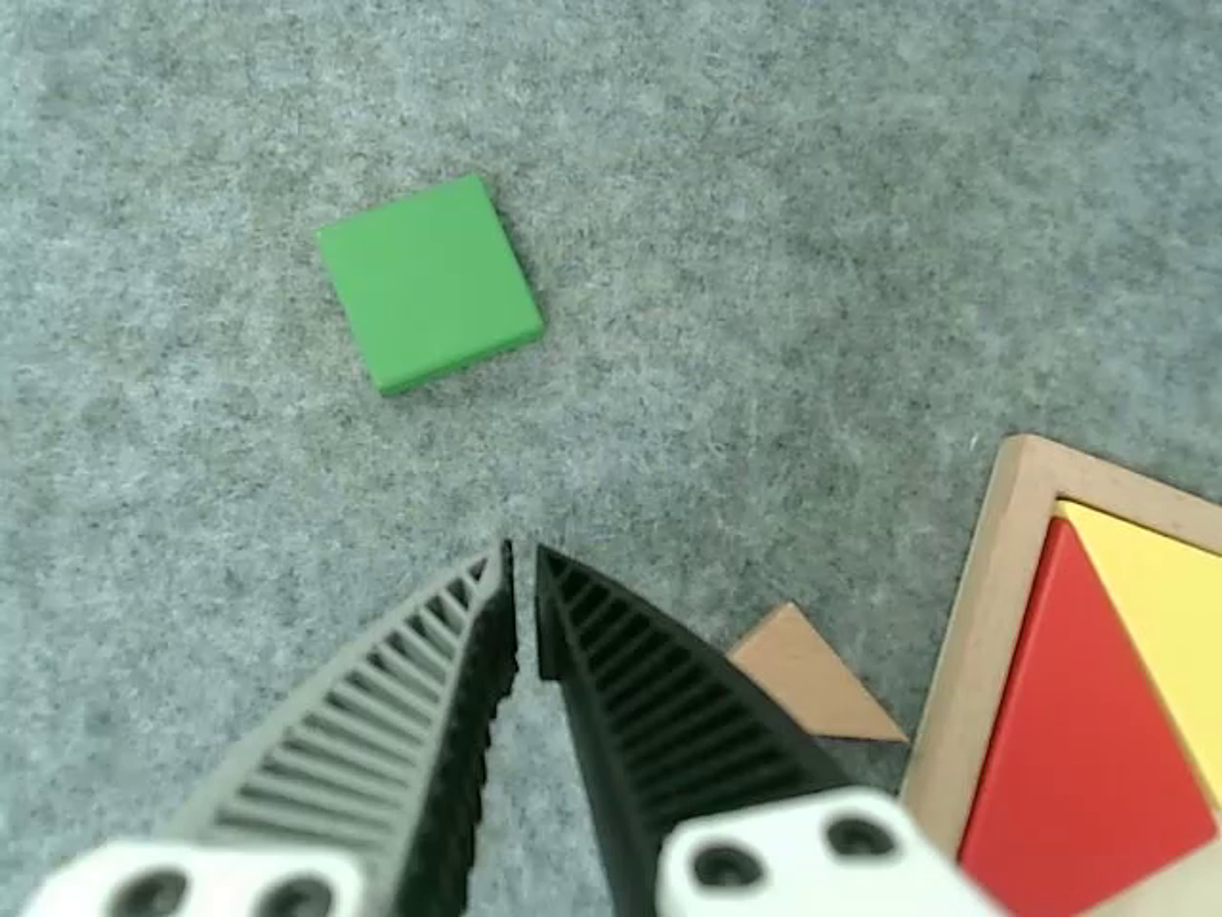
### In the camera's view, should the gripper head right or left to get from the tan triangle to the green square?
left

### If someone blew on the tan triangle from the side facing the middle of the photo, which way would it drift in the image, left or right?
right

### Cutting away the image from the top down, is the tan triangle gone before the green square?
no

